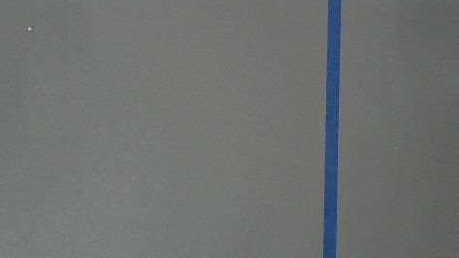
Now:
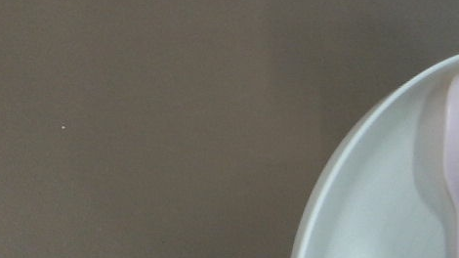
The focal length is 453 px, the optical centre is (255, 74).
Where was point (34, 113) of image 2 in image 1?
[378, 140]
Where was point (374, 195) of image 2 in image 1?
out of view
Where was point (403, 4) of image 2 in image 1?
out of view
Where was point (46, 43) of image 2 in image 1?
[388, 100]
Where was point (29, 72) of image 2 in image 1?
[377, 116]
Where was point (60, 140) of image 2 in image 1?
[391, 157]
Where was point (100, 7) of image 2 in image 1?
[419, 80]
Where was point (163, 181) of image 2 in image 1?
[448, 189]
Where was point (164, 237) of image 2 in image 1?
[446, 224]
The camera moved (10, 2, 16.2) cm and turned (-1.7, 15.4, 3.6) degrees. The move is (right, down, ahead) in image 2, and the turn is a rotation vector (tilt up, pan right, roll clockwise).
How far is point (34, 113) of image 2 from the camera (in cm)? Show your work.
In image 1: (378, 140)
Lens distortion: small
Without the rotation = (378, 140) rotated by (1.7, -15.4, -3.6) degrees = (256, 120)
Parallax in x = 256 - 34 = 222 px
Pixels from centre = 256 - 255 = 1 px
Depth = (focal length * move right - pixels from centre * move ahead) / parallax = (453 * 10 - 1 * 16.2) / 222 = (4530 - 16.2) / 222 = 4513.8 / 222 = 20.3 cm
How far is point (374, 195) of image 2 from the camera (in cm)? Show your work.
In image 1: out of view, so can't triangulate
Depth by eye ~ 17.6 cm
